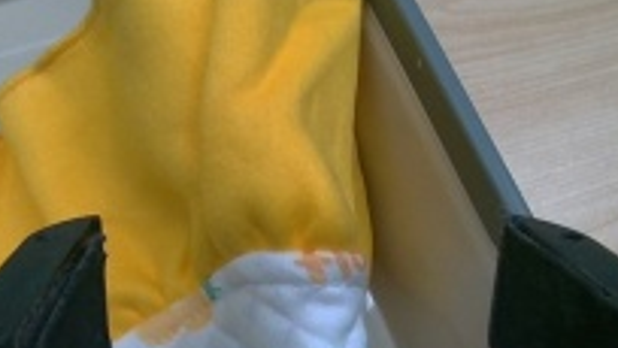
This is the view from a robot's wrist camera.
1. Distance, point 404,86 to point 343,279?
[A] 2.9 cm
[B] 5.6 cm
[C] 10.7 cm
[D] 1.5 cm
B
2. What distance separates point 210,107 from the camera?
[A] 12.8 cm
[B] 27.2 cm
A
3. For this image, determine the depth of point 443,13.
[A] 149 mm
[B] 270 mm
B
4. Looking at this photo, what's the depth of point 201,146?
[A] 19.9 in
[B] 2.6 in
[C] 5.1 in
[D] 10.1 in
C
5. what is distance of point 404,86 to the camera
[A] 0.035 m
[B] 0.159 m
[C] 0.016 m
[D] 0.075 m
B
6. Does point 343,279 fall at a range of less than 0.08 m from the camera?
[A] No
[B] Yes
A
